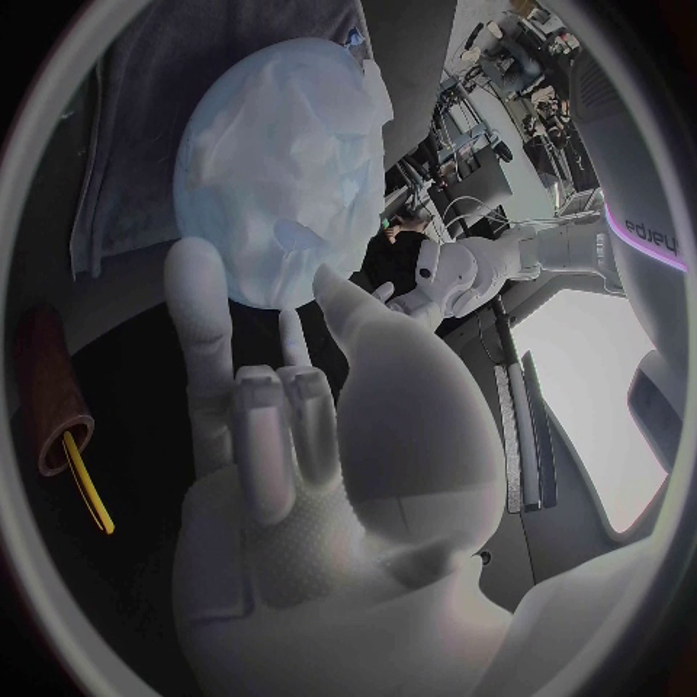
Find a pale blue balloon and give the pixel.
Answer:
(276, 160)

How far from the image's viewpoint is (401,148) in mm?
492

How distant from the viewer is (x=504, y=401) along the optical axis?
0.47m

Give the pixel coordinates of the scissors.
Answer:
[80,485]

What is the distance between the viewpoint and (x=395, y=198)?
1314 mm

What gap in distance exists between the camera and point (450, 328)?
2.99 meters

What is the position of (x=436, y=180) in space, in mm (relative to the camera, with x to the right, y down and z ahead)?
(373, -538, 626)

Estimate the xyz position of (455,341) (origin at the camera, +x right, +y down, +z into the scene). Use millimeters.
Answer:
(1742, -73, 2762)

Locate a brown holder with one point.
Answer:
[51, 384]

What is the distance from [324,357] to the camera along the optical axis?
3.755 ft

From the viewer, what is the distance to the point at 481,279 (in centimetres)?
33.3

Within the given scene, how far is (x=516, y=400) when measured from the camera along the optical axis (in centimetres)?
44.4

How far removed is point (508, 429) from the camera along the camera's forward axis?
42.1 centimetres
